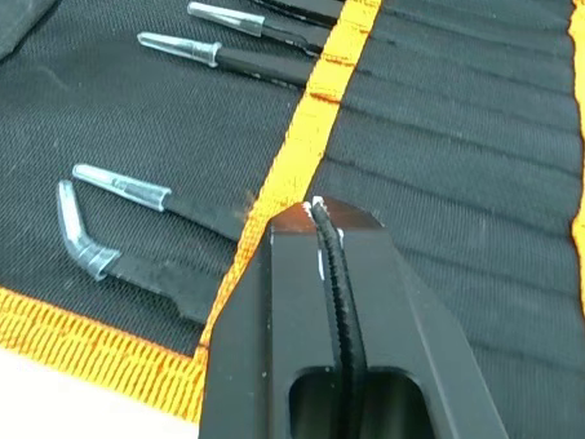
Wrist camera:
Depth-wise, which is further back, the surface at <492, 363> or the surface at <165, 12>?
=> The surface at <165, 12> sits farther back.
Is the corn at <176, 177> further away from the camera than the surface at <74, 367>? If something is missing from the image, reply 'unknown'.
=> unknown
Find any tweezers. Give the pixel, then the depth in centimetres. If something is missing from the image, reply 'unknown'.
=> <244, 22>, 14cm
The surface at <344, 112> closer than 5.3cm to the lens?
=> No.
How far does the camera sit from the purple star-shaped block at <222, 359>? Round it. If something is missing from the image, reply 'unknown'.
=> unknown
